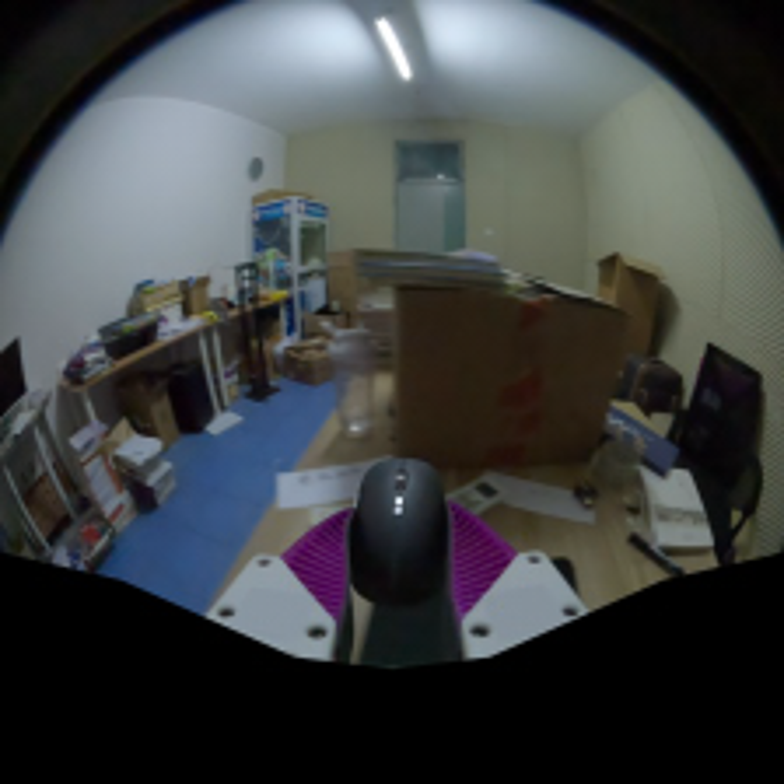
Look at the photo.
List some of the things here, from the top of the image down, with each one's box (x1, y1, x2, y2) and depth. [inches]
1. brown cardboard box: [598, 252, 662, 357]; 56.3 in
2. stack of papers: [357, 252, 514, 290]; 17.0 in
3. brown cardboard box: [182, 276, 210, 315]; 78.3 in
4. brown cardboard box: [396, 287, 626, 469]; 17.6 in
5. brown cardboard box: [304, 312, 350, 340]; 123.8 in
6. clear plastic bottle: [329, 329, 374, 438]; 21.7 in
7. brown cardboard box: [284, 340, 332, 385]; 104.2 in
8. black computer tower: [168, 360, 214, 434]; 71.4 in
9. wooden desk: [214, 371, 718, 662]; 11.4 in
10. brown cardboard box: [116, 374, 178, 448]; 60.3 in
11. white paper sheet: [276, 458, 382, 508]; 19.0 in
12. white paper sheet: [486, 472, 595, 525]; 18.0 in

